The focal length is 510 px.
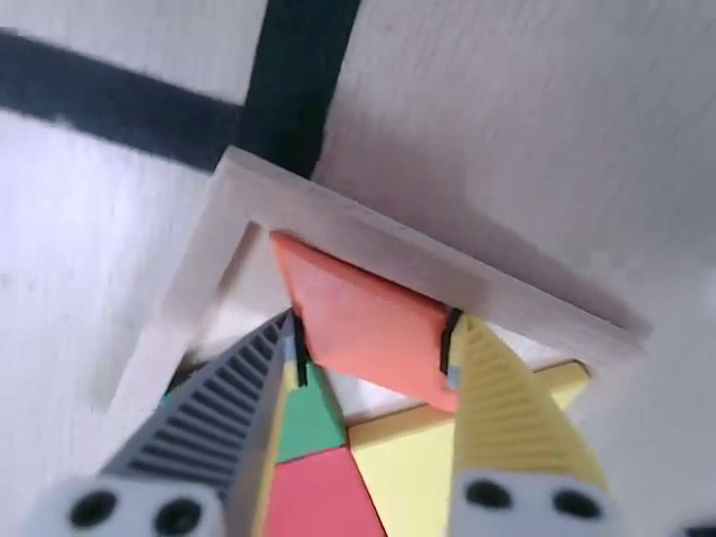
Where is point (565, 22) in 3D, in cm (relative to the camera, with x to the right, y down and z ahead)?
(4.8, -5.2, 11.1)

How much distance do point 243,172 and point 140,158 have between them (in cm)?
2.8

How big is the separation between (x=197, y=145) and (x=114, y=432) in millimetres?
100

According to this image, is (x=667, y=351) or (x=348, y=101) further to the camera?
(x=667, y=351)

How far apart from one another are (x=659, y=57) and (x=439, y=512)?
144mm

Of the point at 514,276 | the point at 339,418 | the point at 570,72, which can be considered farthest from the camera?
the point at 339,418

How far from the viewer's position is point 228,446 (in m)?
0.086

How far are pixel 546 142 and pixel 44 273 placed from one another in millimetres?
136

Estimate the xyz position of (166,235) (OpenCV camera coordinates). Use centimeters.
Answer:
(-4.8, -0.7, 13.5)

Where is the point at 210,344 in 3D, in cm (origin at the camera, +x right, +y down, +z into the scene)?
(-4.0, 2.4, 14.9)

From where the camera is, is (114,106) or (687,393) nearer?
(114,106)

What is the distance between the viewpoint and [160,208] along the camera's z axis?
5.18 inches

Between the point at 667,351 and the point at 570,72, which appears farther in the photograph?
the point at 667,351

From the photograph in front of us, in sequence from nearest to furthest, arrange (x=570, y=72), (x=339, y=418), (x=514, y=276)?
(x=570, y=72) → (x=514, y=276) → (x=339, y=418)

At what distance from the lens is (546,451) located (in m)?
0.084

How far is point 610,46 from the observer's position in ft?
0.369

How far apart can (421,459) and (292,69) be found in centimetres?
11.7

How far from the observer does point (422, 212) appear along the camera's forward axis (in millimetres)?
130

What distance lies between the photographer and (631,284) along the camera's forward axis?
13.6 cm

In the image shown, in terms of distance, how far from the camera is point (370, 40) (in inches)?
4.46

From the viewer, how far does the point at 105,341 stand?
150 millimetres

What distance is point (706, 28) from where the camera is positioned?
110 millimetres
